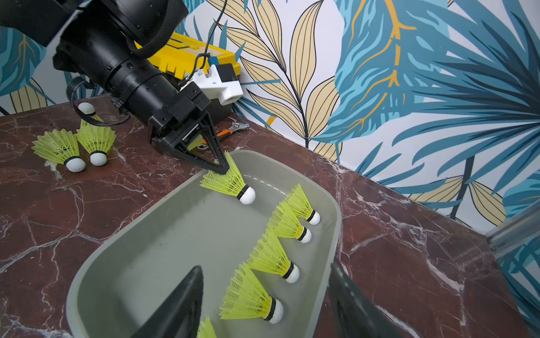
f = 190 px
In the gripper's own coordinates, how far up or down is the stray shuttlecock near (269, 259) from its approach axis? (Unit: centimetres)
Down: 15.0 cm.
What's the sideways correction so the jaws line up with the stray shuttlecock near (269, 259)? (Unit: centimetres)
Right: 0.4 cm.
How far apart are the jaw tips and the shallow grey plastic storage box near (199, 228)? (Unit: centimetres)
27.3 cm.
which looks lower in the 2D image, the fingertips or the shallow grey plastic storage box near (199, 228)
The fingertips.
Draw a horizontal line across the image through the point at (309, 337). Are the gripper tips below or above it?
Above.
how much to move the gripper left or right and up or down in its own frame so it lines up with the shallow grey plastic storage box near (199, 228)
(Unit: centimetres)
Left: 11.9 cm, then down: 15.3 cm.
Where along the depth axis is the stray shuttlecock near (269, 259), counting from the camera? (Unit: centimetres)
27.9 cm.
